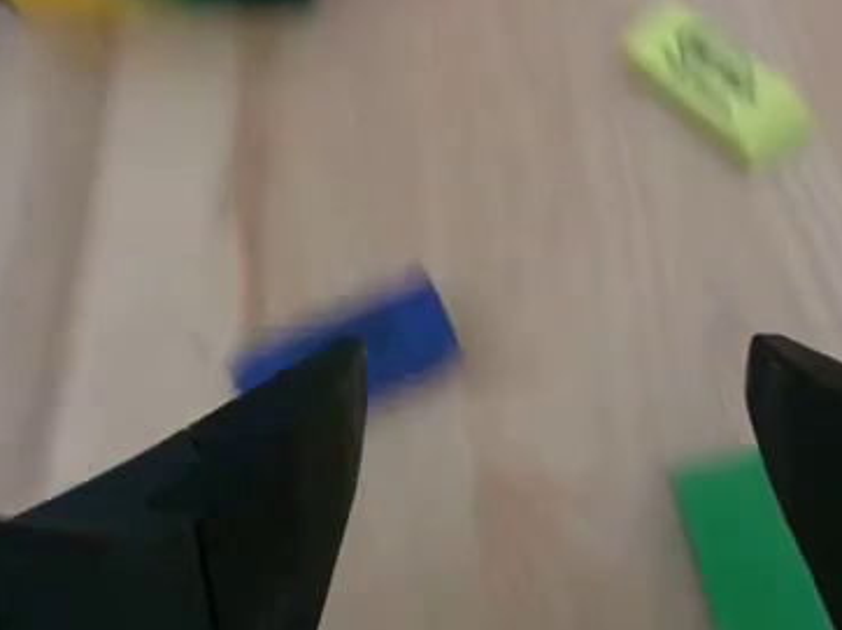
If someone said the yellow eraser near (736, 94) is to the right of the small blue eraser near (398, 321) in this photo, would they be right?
Yes.
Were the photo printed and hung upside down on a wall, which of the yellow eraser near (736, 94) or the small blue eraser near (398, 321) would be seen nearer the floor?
The yellow eraser.
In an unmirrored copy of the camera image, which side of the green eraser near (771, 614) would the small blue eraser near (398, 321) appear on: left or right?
Left.
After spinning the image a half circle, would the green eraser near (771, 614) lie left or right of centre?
Left.
